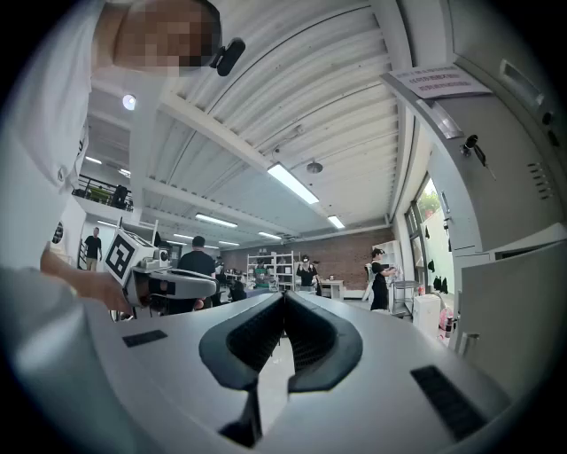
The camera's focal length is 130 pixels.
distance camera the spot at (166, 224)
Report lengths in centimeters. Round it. Roughly 412 cm from the viewpoint.
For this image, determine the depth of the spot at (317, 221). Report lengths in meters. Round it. 4.37 m.
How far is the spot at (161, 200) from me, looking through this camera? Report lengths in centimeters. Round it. Depth: 281 cm.
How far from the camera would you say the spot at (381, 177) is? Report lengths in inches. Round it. I'd estimate 84 in.
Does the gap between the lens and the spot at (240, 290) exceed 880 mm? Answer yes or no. Yes
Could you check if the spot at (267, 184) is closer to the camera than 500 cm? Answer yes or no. Yes
